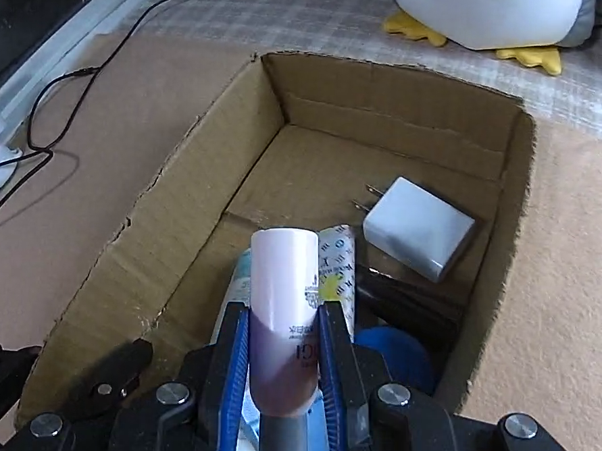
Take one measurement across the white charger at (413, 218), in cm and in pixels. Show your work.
True span: about 3.7 cm
Edges: (391, 256), (429, 193)
Span in the image = sqrt((429 - 391)^2 + (256 - 193)^2) = 74 px
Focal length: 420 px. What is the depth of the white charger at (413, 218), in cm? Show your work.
Depth = focal length * true span / span in the image = 420 * 3.7 / 74 = 21.0 cm
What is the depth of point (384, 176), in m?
0.24
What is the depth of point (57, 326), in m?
0.17
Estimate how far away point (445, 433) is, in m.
0.06
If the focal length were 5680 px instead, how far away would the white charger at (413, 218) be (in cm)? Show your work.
Depth = focal length * true span / span in the image = 5680 * 3.7 / 74 = 284.0 cm
